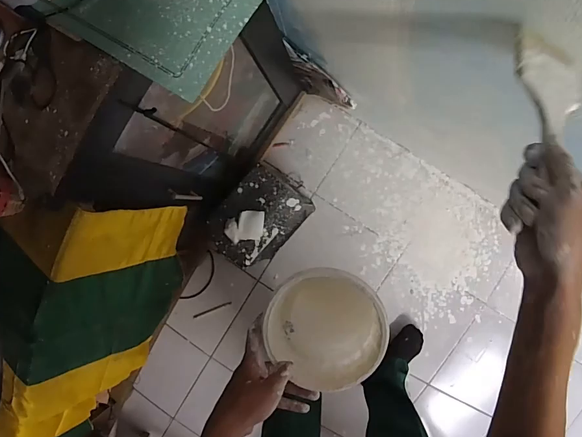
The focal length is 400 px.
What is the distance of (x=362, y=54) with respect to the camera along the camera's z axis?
2.042 ft

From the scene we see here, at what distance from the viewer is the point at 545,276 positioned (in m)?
0.247

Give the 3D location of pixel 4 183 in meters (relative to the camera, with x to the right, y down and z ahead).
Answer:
(-0.354, -0.037, 0.395)

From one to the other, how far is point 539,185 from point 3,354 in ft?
2.372

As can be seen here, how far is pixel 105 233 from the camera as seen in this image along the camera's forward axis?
522 mm

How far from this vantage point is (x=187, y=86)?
0.372 m

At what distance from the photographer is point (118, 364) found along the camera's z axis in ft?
2.465

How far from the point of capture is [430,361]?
41.63 inches

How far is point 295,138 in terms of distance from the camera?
1.096m

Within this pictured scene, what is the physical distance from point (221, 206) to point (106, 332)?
1.270ft

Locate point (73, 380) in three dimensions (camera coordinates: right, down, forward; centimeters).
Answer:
(-41.8, 30.4, 62.7)

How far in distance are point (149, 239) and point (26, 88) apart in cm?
34.8

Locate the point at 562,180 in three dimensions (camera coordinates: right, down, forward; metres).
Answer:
(0.191, -0.026, 0.235)

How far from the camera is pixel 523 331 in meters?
0.276

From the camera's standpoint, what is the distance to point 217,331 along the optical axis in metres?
1.138

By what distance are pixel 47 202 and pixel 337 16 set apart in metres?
0.469
